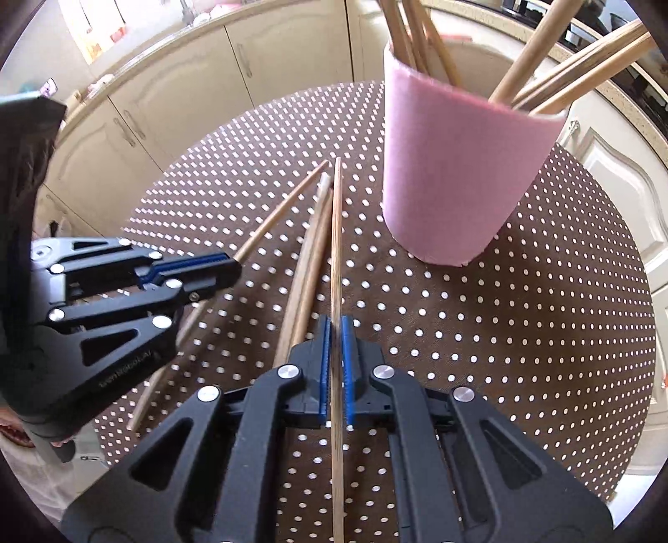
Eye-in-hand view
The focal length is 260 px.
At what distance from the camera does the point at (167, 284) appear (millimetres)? It's 107 mm away.
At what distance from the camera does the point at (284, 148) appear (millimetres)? It's 214 mm away.
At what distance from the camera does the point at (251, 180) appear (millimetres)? It's 202 mm away.
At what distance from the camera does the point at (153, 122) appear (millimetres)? It's 597 mm away.
